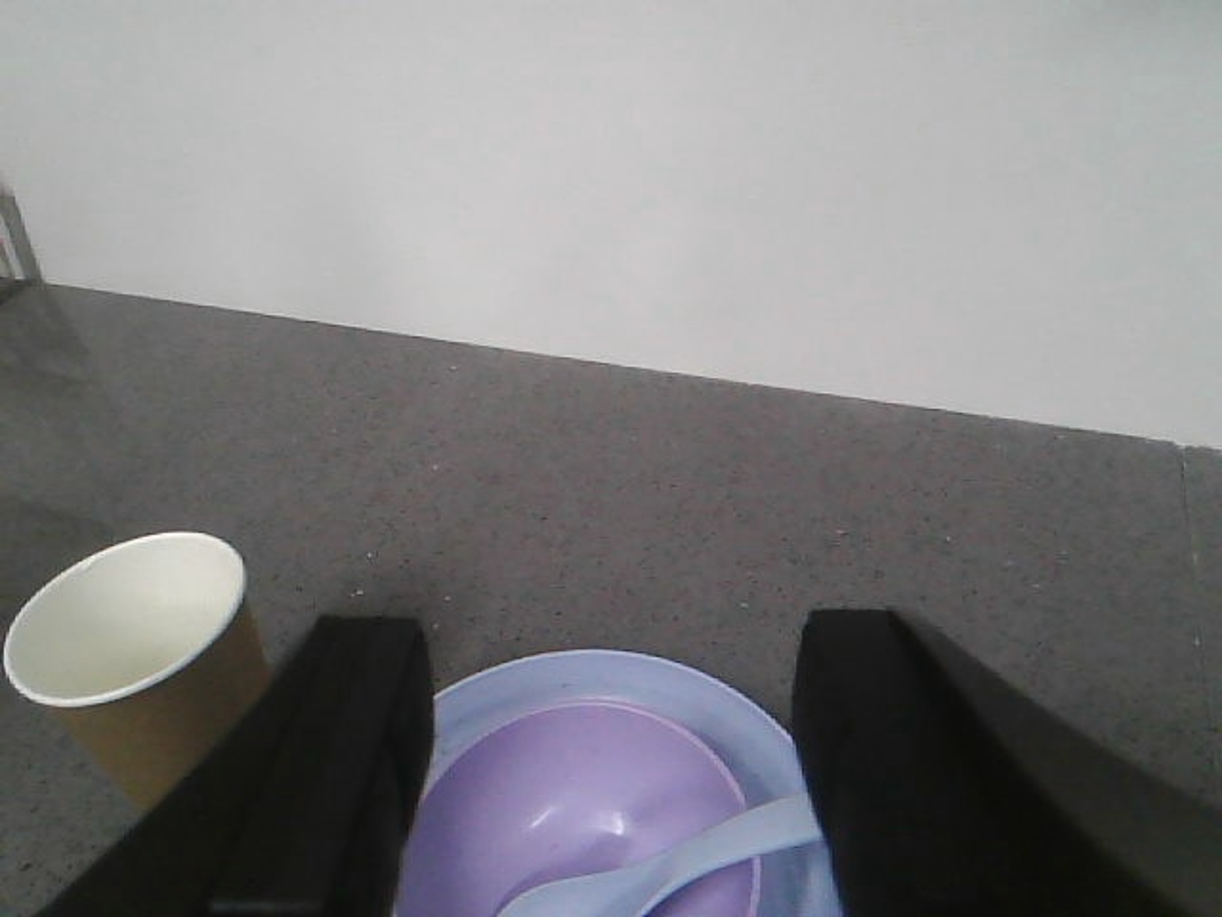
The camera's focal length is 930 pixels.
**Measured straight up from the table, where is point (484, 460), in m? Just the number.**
0.000

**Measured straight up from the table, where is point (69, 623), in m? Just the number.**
0.114

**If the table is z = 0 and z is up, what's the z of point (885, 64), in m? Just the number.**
0.227

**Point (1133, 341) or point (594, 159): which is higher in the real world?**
point (594, 159)

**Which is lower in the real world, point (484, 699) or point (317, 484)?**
point (317, 484)

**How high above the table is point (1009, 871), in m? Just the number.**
0.314

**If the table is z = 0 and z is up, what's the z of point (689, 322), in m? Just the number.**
0.045

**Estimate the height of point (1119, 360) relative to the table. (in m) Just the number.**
0.054

